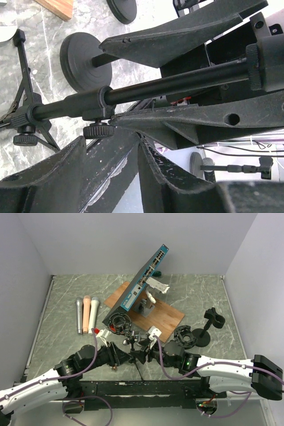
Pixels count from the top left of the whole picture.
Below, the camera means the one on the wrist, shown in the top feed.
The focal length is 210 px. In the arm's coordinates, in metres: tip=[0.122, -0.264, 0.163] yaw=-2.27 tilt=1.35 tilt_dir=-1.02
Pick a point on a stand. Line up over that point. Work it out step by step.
Stand: pixel (67, 106)
Where the gripper would land: (6, 153)
Gap right in the image ≈ -0.018 m (as if seen from straight overhead; perspective puts the point's pixel right of the landing spot)
Gap up in the image ≈ 0.028 m
Image right, in the arm's axes = (cos(yaw), sin(yaw)) = (cos(-2.27), sin(-2.27)) = (-0.644, -0.765)
Image up, in the arm's axes = (-sin(yaw), cos(yaw)) = (0.765, -0.644)
Move = gap right · image right + gap up · image up = -0.018 · (-0.644, -0.765) + 0.028 · (0.765, -0.644) = (0.033, -0.004) m
Goal = tip + move = (0.122, -0.264) + (0.033, -0.004) = (0.155, -0.268) m
Distance to move = √(0.033² + (-0.004)²) = 0.033 m
Lined up before moving (within 0.02 m)? 0.033 ≥ 0.02, so no
